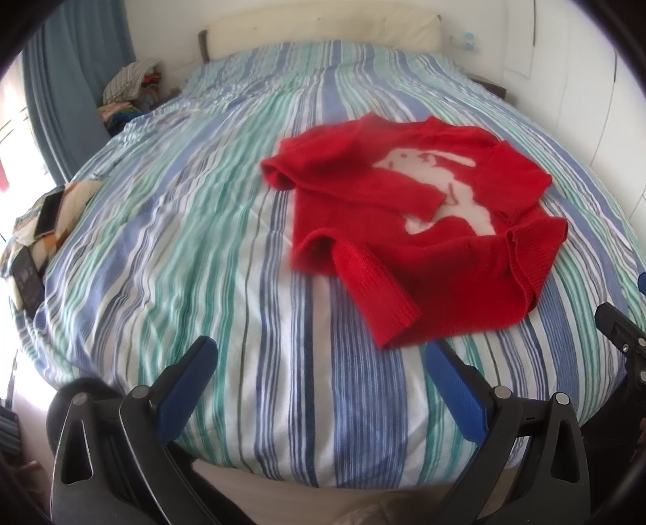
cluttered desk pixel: not in view
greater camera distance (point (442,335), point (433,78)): point (433,78)
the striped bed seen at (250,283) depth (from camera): 21 cm
